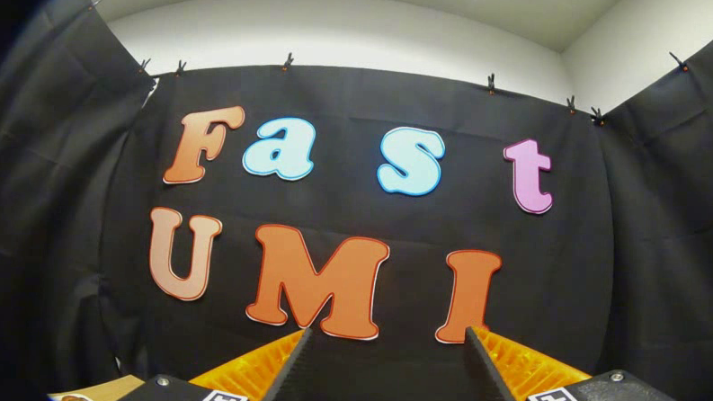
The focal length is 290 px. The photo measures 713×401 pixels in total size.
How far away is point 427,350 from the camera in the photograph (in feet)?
2.190

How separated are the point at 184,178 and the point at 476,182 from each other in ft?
3.123

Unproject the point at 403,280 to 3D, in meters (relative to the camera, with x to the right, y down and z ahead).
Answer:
(0.119, 0.238, 0.736)

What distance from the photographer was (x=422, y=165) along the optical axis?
850 mm

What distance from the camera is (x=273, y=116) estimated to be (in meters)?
0.945

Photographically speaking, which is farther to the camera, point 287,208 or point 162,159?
point 162,159

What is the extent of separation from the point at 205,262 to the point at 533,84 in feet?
7.445

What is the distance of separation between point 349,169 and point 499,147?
49.8 cm

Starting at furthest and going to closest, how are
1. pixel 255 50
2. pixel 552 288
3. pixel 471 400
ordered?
pixel 255 50
pixel 552 288
pixel 471 400

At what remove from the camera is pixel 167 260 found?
801mm

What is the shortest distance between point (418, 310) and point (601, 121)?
115.4 cm

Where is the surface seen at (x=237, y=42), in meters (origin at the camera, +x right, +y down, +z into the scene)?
(-0.797, -1.156, 1.532)

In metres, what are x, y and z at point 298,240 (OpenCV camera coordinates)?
(-0.161, 0.123, 0.785)

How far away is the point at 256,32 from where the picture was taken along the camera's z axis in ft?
5.162

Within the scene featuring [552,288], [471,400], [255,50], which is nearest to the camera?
[471,400]

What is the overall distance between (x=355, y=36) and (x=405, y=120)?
3.886 feet

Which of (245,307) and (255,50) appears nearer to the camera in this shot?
(245,307)

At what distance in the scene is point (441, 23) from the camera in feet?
5.848

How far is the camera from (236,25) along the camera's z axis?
1.588 meters

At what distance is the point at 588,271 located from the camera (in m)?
0.713

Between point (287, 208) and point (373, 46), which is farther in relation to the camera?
point (373, 46)

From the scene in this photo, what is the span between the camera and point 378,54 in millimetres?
1599

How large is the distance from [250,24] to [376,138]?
1598 millimetres
